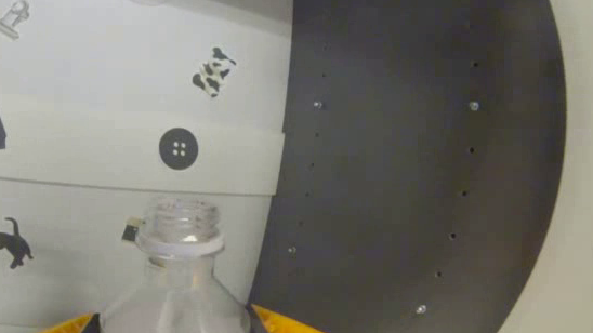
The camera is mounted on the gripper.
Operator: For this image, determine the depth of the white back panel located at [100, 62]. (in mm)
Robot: roughly 248 mm
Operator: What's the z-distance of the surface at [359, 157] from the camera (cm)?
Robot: roughly 30.2 cm
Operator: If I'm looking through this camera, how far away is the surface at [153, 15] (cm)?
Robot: roughly 27.4 cm
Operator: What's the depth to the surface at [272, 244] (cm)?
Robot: roughly 38.4 cm
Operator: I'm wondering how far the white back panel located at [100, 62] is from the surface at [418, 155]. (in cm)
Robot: roughly 27.7 cm
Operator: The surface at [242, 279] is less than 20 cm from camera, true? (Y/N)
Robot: N
